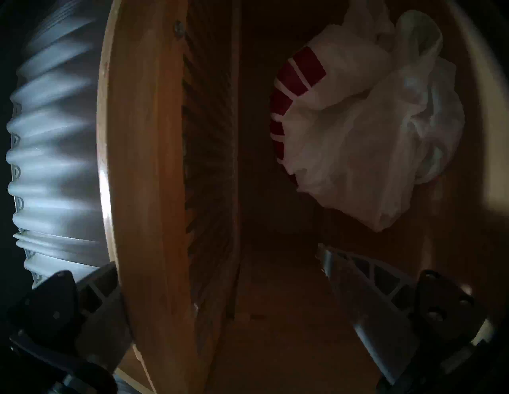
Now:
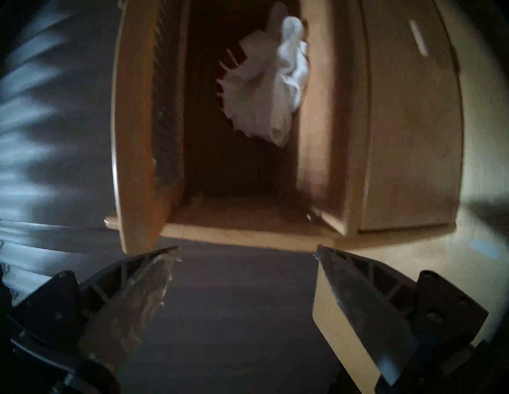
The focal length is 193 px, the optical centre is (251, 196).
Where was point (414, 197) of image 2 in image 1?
out of view
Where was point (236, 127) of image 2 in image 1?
[302, 188]
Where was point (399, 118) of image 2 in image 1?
out of view
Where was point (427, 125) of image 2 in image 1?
out of view
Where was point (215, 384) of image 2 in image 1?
out of view
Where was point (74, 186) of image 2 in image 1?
hidden
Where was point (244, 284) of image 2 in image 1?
hidden
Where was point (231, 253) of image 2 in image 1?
hidden
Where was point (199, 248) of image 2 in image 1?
hidden
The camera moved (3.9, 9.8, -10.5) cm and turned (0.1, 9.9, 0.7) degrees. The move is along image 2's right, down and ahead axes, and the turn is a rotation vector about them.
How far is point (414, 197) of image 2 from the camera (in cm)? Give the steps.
Match in image 1: out of view, so can't triangulate
Depth: about 15.9 cm
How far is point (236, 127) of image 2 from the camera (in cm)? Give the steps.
Match in image 1: (302, 188)
Lens distortion: small
Without the rotation = (302, 188) rotated by (-0.1, -9.9, -0.7) degrees = (267, 188)
Parallax in y = 188 - 127 = 61 px
Pixels from centre = 188 - 196 = -8 px
Depth = (focal length * move down - pixels from centre * move ahead) / parallax = (193 * 9.8 - (-8) * (-10.5)) / 61 = (1891.4 - 84) / 61 = 1807.4 / 61 = 29.6 cm
